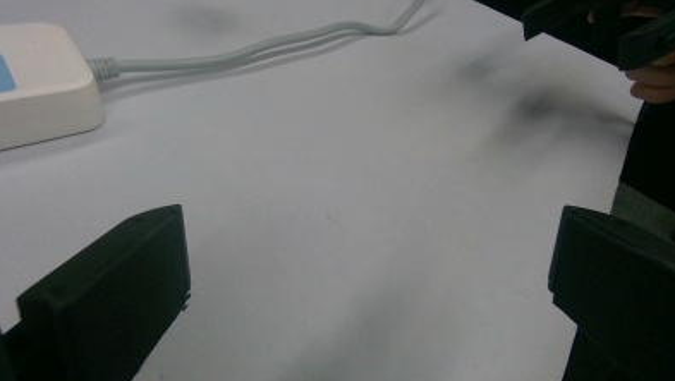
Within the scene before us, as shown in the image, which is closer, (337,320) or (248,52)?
(337,320)

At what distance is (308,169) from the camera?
0.224 meters

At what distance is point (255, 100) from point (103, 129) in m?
0.094

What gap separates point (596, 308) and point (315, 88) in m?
0.244

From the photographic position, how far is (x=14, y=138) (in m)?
0.178

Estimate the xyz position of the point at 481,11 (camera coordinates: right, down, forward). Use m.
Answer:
(0.197, -0.245, 0.507)

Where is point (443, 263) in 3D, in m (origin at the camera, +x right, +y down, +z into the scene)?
(0.057, 0.039, 0.201)

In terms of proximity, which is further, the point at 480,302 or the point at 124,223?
the point at 480,302

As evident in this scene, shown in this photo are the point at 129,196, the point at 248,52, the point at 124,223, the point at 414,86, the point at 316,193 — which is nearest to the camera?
the point at 124,223

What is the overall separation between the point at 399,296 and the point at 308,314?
0.046m

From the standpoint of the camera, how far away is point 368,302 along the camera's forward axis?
17.3cm

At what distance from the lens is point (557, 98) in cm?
37.9

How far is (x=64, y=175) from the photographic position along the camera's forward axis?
0.180 m

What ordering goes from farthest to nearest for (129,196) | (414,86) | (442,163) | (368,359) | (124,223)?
1. (414,86)
2. (442,163)
3. (129,196)
4. (368,359)
5. (124,223)

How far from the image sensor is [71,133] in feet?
0.636

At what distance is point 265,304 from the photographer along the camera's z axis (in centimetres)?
16.1

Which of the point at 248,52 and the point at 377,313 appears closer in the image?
the point at 377,313

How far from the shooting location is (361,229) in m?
0.203

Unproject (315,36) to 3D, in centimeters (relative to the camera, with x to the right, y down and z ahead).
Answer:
(-2.0, -13.7, 33.2)

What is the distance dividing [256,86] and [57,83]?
0.397ft

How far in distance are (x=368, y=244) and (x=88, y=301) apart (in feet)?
0.495

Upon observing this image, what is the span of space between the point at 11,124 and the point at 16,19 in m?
0.137

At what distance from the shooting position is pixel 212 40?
29.6 cm
